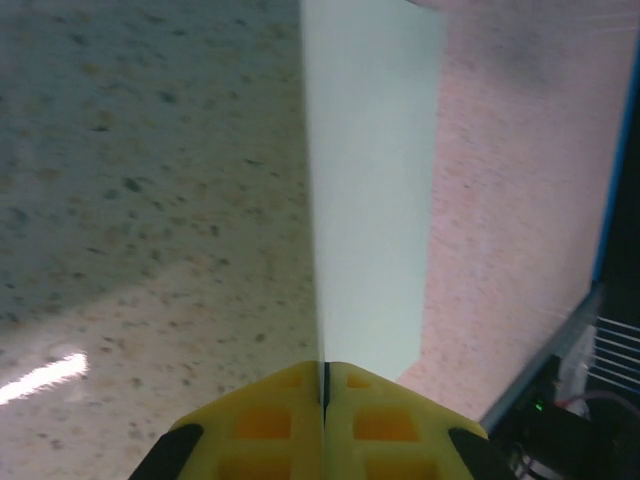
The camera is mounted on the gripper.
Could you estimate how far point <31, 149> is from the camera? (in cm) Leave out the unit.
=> 9.0
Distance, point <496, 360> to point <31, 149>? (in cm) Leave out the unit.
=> 36.2
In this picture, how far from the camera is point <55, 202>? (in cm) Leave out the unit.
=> 9.6
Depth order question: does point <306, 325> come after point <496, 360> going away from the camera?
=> no
